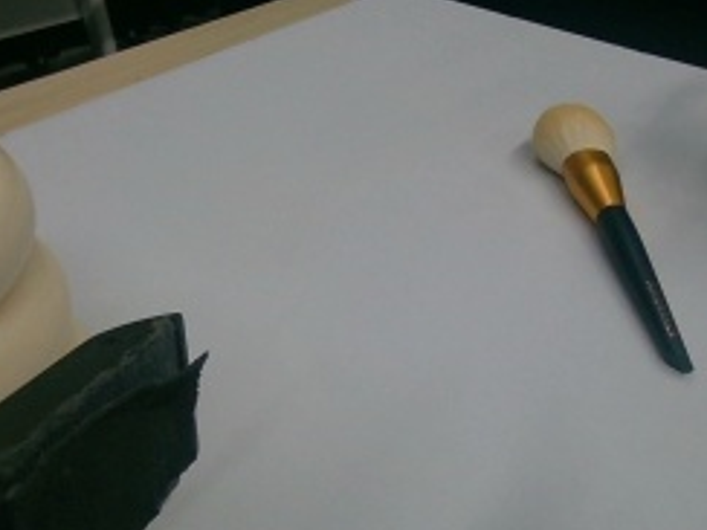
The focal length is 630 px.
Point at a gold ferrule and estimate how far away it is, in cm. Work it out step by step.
Pixel: (589, 172)
Endpoints: (570, 192), (614, 170)
Span in the image = √((614 − 570)² + (192 − 170)²) = 49 px
True span ≈ 2.6 cm
Depth = focal length × true span / span in the image = 630 × 2.6 / 49 = 33.4 cm
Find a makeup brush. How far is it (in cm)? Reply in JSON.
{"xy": [572, 134], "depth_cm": 34.5}
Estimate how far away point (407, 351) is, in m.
0.250
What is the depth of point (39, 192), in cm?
30.7
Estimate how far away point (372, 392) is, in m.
0.234
